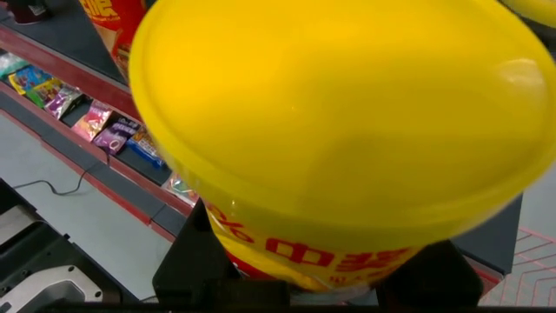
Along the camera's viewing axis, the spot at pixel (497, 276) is 9.6 inches out.
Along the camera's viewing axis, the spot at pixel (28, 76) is 41.1 inches out.
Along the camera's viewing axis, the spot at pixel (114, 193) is 49.6 inches out.
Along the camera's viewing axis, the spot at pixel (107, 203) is 51.8 inches out.
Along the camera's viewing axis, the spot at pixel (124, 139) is 35.0 inches out.
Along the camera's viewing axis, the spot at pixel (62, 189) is 54.2 inches out.
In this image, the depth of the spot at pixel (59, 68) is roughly 18.6 inches.
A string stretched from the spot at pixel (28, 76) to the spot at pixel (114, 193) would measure 21.3 inches.
